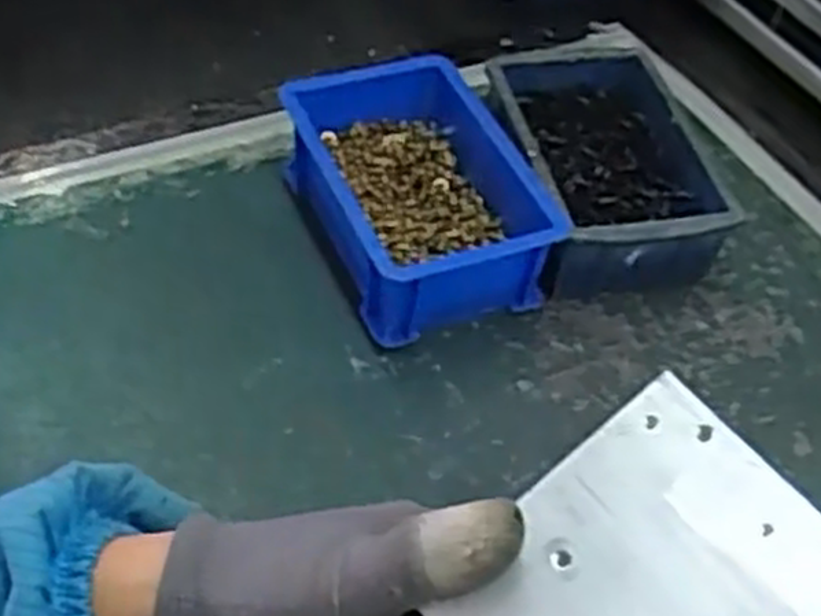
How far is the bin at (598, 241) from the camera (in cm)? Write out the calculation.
Opposite edges: (586, 54), (651, 290)
Physical span ≈ 12.9 cm
Span in pixels = √((651 - 586)² + (290 - 54)²) = 245 px
Focal length ≈ 1090 px
Depth = focal length × physical span / span in pixels = 1090 × 12.9 / 245 = 57.4 cm
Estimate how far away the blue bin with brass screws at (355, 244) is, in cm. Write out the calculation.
Opposite edges: (359, 68), (490, 313)
Physical span ≈ 13.9 cm
Span in pixels = √((490 - 359)² + (313 - 68)²) = 278 px
Depth = focal length × physical span / span in pixels = 1090 × 13.9 / 278 = 54.5 cm
